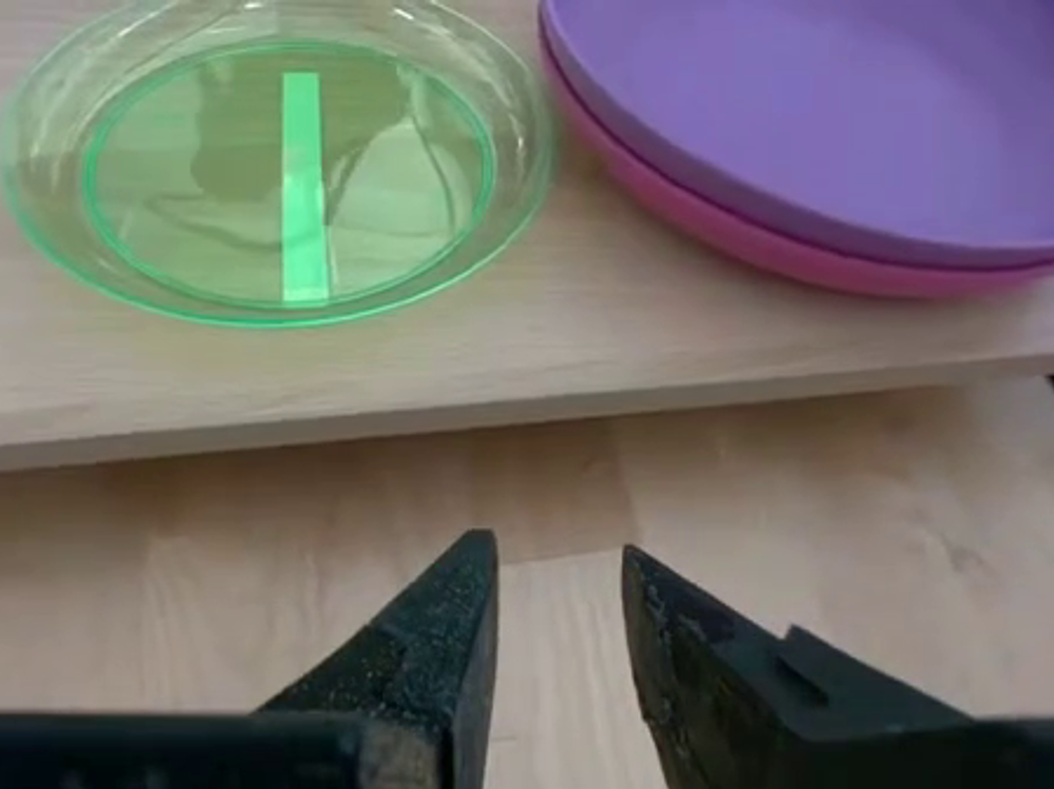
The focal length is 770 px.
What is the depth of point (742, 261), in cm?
22.0
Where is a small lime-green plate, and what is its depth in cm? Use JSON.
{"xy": [275, 160], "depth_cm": 23.0}
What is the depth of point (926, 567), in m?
0.224
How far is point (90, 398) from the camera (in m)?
0.181
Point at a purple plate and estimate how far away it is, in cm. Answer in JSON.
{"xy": [937, 132], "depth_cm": 24.9}
